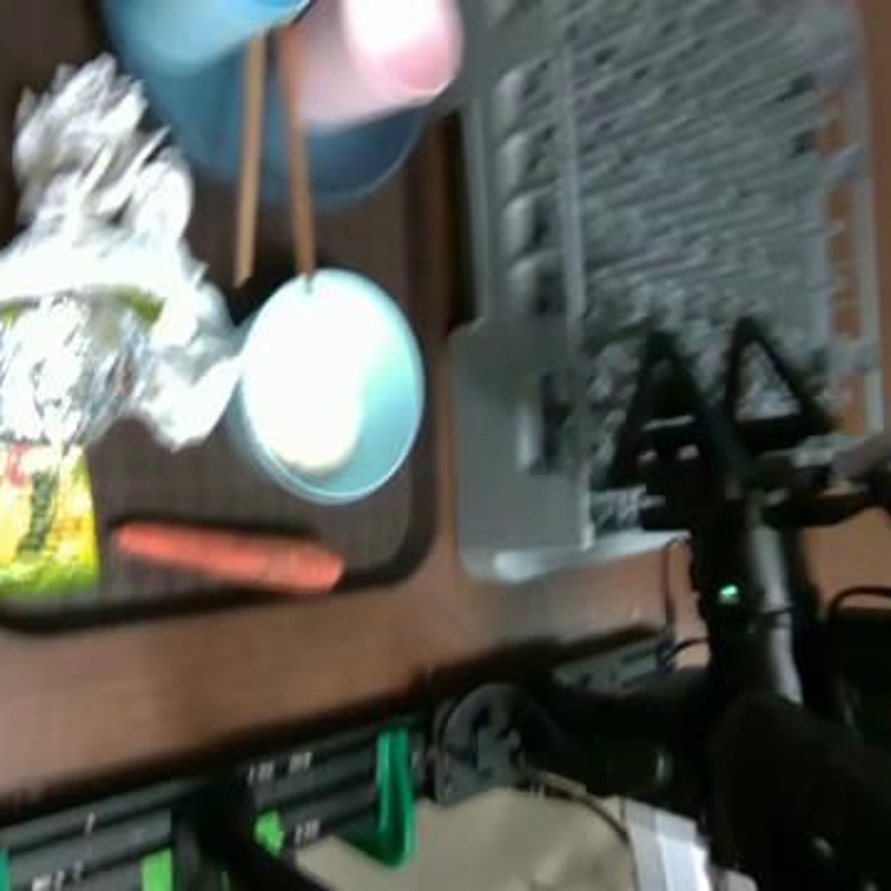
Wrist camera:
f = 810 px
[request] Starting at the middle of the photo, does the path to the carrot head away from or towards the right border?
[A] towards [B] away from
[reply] B
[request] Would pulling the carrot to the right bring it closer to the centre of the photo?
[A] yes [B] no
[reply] A
